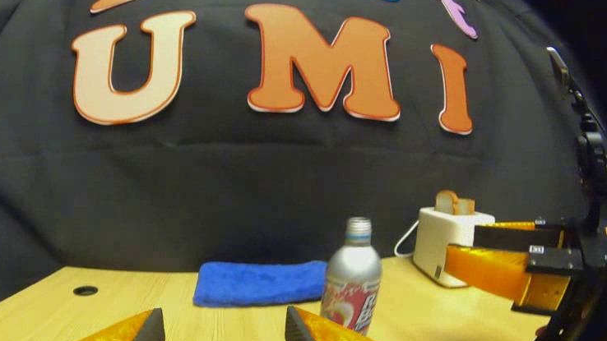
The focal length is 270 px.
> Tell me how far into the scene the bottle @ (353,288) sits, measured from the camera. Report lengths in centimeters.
23.3 centimeters.
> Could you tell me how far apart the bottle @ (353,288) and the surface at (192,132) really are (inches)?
17.6 inches.
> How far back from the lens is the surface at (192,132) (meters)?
0.505 meters.
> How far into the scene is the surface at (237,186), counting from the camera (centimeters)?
54.1 centimeters.
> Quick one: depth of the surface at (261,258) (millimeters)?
570 millimeters.
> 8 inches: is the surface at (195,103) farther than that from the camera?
Yes.
